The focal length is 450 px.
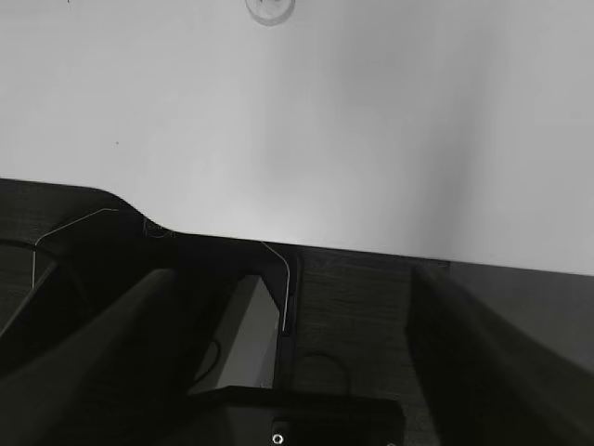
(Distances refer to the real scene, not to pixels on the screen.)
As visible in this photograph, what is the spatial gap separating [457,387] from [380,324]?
973 mm

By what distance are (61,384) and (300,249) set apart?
926 mm

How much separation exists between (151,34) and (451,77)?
0.186m

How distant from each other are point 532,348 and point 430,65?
229 millimetres

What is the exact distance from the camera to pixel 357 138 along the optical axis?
28.9cm

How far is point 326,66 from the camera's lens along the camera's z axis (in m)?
0.281

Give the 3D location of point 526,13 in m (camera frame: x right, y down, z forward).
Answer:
(0.133, -0.112, 0.268)

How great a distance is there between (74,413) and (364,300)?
0.980 meters

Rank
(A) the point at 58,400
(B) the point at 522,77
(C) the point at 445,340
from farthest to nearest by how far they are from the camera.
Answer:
(B) the point at 522,77, (C) the point at 445,340, (A) the point at 58,400

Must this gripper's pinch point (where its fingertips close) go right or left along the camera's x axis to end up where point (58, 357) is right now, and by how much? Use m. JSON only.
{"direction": "left", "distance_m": 0.040}

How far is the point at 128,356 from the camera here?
0.291ft

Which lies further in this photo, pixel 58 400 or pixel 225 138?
pixel 225 138

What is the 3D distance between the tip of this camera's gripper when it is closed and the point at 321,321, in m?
0.934

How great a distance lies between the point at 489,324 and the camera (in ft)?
0.290

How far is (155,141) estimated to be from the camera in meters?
0.297

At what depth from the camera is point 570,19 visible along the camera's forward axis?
267mm

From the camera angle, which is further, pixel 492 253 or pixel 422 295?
pixel 492 253

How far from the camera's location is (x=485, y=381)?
0.079m

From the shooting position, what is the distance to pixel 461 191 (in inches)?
11.47

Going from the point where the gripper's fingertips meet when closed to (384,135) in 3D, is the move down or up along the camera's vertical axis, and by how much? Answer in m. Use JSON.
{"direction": "up", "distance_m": 0.070}

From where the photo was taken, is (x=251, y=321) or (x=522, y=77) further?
(x=251, y=321)

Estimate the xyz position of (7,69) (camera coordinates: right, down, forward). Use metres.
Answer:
(-0.187, -0.088, 0.294)

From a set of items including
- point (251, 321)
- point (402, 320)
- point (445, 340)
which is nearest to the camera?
point (445, 340)

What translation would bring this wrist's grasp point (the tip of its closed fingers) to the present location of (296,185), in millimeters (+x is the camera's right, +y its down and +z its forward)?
(-1, -39, 176)

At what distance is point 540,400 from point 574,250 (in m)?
0.269

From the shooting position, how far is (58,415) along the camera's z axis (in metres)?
0.063

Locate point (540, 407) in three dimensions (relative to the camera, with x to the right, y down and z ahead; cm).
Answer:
(3.3, 2.8, 6.3)
